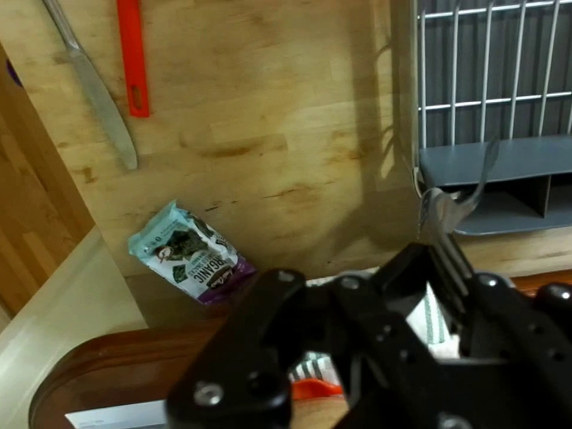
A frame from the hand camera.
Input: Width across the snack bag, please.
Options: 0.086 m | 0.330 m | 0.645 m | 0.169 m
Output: 0.086 m
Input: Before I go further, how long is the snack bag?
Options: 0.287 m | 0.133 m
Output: 0.133 m
